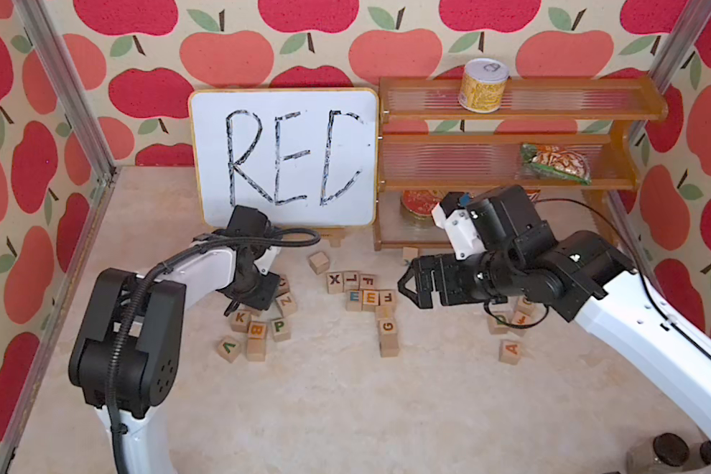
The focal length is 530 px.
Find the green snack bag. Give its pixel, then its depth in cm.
(559, 160), 95.5 cm
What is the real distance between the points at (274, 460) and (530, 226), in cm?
54.6
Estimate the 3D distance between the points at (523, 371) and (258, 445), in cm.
47.0
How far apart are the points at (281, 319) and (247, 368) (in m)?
0.103
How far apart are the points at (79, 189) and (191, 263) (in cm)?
66.0
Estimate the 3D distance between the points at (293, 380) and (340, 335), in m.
0.119
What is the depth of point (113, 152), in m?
1.238
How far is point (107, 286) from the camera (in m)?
0.541
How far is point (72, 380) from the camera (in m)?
0.528
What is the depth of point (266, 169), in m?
1.003
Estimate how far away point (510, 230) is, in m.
0.567
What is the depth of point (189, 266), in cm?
62.7
